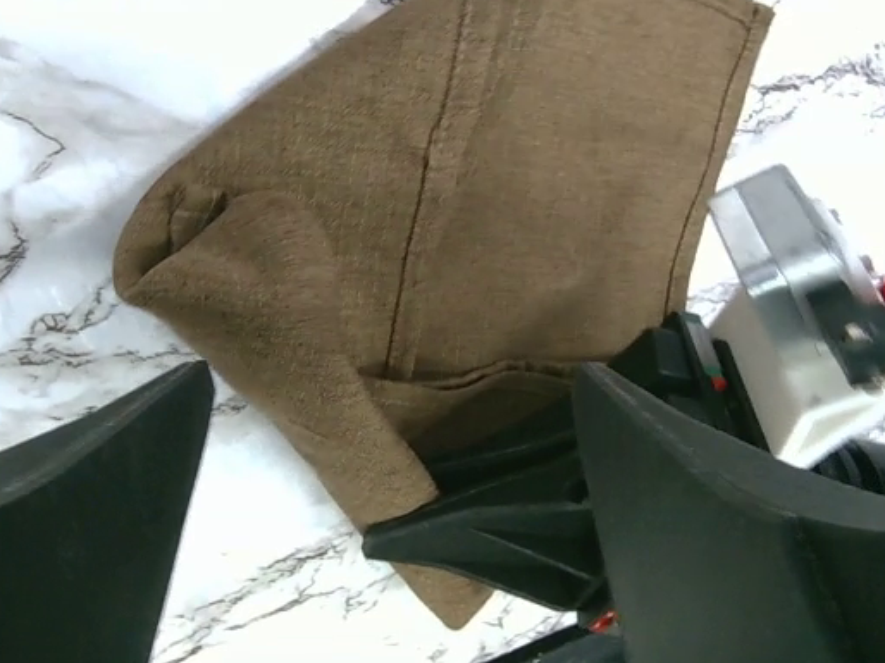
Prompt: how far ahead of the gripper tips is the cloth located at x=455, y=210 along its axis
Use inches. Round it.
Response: ~4 in

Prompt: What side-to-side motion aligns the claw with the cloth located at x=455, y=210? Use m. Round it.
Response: right by 0.02 m

